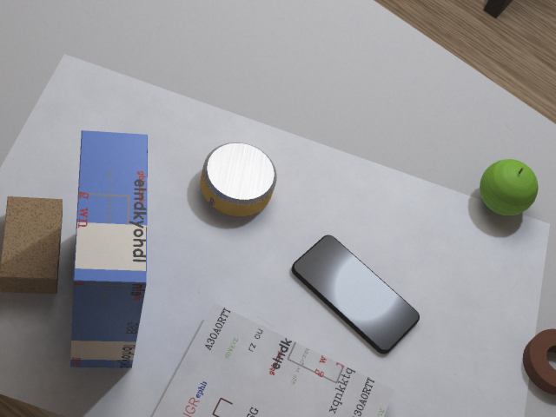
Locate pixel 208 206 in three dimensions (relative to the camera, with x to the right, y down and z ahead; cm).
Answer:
(-8.0, -0.2, 108.7)

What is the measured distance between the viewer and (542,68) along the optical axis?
216.9 centimetres

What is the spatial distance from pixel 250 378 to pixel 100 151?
27.9cm

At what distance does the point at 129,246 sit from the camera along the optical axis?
825 millimetres

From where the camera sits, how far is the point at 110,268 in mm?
810

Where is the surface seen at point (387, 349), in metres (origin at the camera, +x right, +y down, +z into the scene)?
(0.119, 0.153, 1.026)

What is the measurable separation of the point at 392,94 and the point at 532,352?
0.382m

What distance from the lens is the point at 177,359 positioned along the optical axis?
0.982 m

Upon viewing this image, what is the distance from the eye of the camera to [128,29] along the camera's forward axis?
1203 millimetres

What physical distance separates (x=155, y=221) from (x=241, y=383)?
0.216 metres

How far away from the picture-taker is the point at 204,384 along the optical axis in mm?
952

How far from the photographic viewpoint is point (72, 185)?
1.066m

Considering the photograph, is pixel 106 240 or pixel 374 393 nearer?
pixel 106 240

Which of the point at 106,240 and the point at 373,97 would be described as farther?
the point at 373,97

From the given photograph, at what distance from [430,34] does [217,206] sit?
1.222m

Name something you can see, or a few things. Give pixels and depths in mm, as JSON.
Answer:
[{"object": "box", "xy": [109, 249], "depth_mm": 819}, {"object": "phone", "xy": [355, 294], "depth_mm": 1055}]

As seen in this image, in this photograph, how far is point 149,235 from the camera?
3.451 feet

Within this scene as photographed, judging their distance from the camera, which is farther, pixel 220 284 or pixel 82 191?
pixel 220 284
